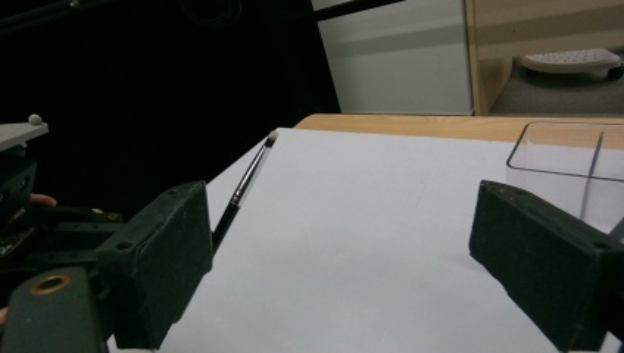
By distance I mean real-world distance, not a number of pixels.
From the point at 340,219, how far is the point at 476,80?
128.9cm

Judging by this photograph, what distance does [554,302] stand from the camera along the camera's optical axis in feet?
0.23

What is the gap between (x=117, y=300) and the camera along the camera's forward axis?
0.06 m

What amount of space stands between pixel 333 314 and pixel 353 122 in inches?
16.16

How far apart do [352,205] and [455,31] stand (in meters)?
1.23

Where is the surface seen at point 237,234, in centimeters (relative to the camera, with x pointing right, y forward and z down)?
(-9.6, 42.0, 7.5)

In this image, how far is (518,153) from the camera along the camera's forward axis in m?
0.22

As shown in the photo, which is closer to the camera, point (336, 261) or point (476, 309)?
point (476, 309)

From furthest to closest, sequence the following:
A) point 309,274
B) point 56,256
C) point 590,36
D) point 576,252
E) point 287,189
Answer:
point 590,36 → point 287,189 → point 309,274 → point 56,256 → point 576,252

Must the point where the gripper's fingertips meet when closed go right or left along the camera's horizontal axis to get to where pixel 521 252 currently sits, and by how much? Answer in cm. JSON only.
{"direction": "right", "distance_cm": 4.3}

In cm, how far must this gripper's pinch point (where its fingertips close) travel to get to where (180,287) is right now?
5.7

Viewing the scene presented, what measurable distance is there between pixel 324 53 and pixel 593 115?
1139 mm

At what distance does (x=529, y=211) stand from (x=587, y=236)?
13 mm

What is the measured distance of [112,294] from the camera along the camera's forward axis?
62mm

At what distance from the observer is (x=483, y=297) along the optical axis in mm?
248

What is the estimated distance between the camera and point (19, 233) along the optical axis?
17.2cm

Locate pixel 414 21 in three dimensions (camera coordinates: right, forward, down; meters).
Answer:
(0.448, 1.373, -0.675)

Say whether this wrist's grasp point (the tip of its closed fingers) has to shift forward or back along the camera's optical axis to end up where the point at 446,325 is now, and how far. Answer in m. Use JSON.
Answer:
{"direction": "forward", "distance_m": 0.128}

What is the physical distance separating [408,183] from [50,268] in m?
0.34

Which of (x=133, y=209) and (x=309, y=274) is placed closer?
(x=309, y=274)

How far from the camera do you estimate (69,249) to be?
18.8cm

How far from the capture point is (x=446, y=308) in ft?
0.82

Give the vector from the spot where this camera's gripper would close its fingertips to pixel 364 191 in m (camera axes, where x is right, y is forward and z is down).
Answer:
(0.059, 0.292, 0.010)

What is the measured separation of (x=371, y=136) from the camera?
51.3cm

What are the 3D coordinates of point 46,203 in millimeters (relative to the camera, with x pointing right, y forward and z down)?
(-166, 199, 17)

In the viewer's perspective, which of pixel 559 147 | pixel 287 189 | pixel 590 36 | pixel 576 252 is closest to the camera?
pixel 576 252

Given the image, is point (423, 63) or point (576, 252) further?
point (423, 63)
